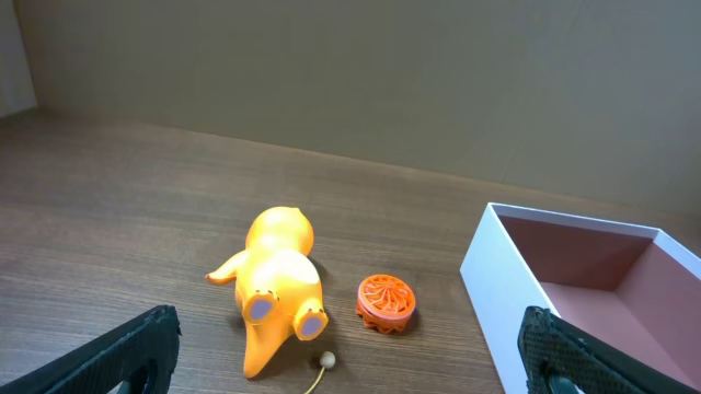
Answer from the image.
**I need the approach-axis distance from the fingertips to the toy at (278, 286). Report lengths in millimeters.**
121 millimeters

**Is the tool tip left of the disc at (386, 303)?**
Yes

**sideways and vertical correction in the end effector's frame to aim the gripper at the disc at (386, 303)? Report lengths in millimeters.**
31 millimeters to the right; 145 millimeters down

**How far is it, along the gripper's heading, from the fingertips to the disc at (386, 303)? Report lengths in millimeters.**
165 millimeters

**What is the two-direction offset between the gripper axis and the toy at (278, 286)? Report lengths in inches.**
1.9 inches to the left; 3.5 inches down

